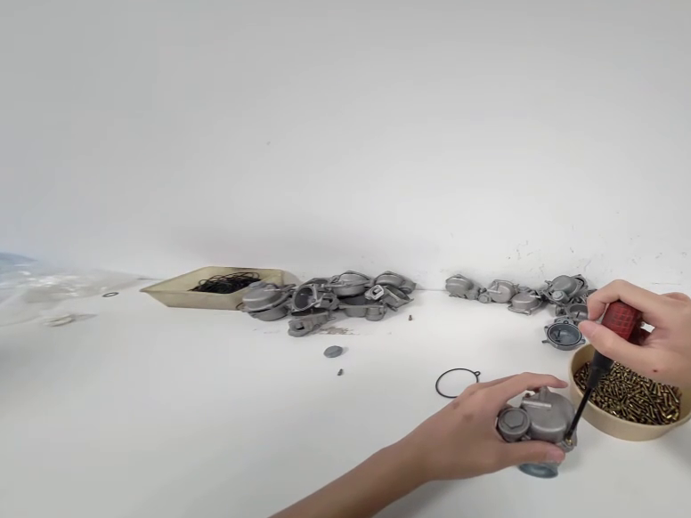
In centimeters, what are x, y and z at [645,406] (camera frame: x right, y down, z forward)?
(30.6, 23.5, 21.1)

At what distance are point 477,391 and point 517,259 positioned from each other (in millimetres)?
343

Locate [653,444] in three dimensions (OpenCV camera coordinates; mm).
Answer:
(290, 273, 190)

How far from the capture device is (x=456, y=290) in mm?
561

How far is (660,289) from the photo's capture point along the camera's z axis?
356mm

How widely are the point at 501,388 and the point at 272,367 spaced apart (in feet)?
1.202

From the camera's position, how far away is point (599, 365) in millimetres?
156

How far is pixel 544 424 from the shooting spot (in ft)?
0.667

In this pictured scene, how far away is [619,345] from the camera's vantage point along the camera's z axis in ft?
0.422

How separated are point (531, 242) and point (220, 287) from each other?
2.091 feet

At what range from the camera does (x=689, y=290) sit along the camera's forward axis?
1.066 ft

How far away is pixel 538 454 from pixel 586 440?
9.6 cm

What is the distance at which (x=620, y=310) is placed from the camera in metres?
0.137

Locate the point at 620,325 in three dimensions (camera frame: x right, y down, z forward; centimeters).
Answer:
(16.8, 6.4, 13.7)

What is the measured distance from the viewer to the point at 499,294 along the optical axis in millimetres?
498

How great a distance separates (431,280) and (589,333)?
1.555ft

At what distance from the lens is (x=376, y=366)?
45.5cm

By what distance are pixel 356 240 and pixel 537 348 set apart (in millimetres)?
528
